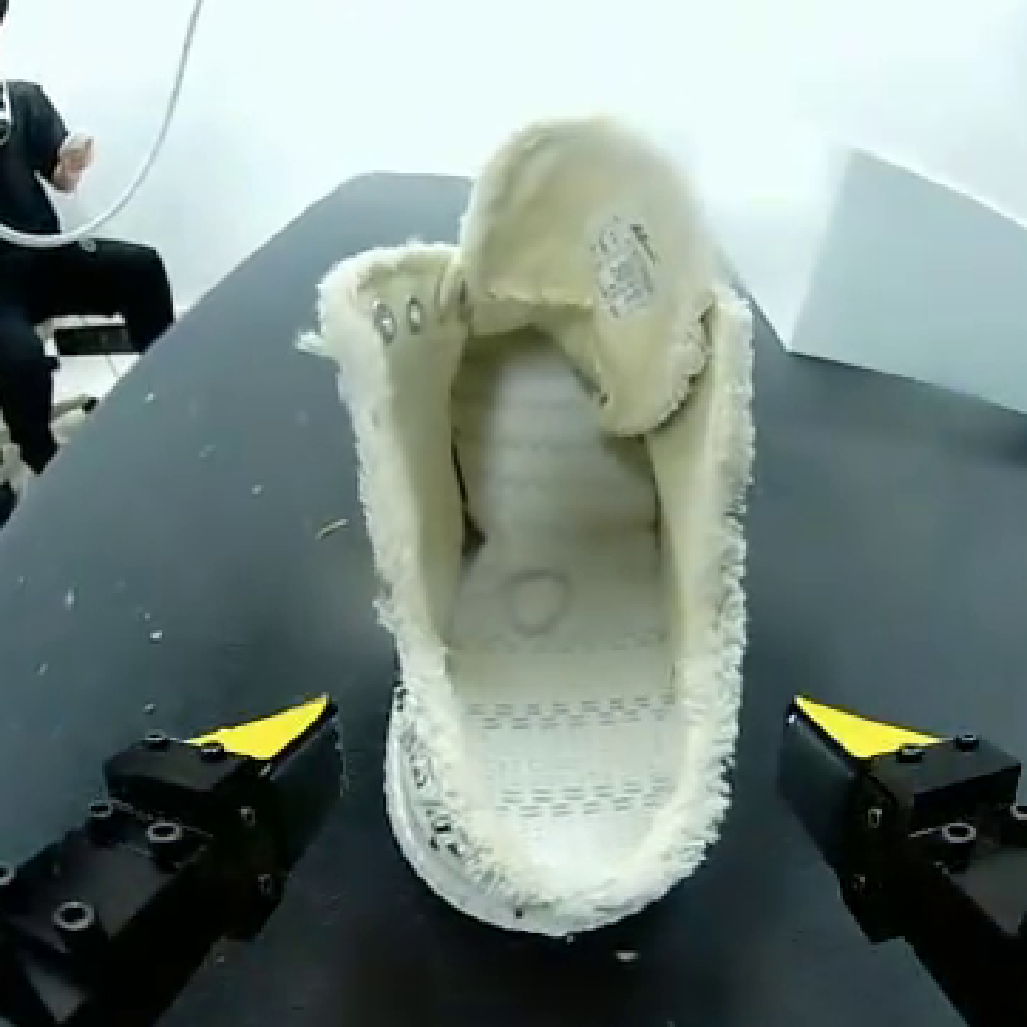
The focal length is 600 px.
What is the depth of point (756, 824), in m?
0.138
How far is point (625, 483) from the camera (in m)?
0.210
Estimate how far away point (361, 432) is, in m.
0.118
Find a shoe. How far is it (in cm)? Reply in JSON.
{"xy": [563, 514], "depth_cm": 20.3}
